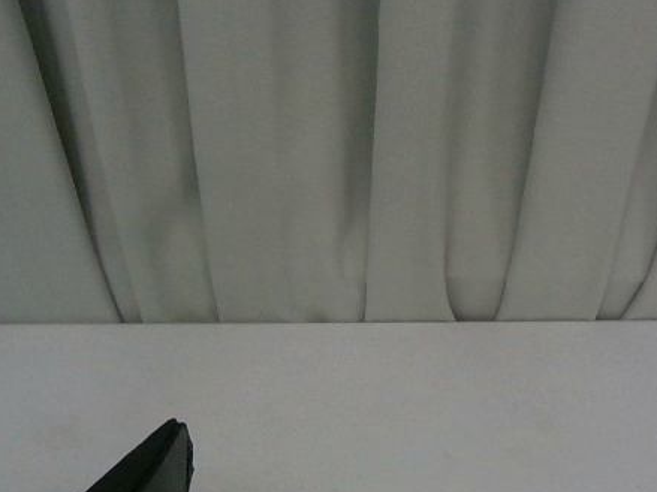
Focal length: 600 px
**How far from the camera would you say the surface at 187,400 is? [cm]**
~49.8 cm

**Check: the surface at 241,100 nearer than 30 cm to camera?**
No

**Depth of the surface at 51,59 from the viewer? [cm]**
~48.1 cm

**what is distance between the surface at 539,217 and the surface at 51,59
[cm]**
~41.1 cm

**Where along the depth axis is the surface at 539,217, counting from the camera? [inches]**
~19.7 in

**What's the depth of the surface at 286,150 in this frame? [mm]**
~486 mm

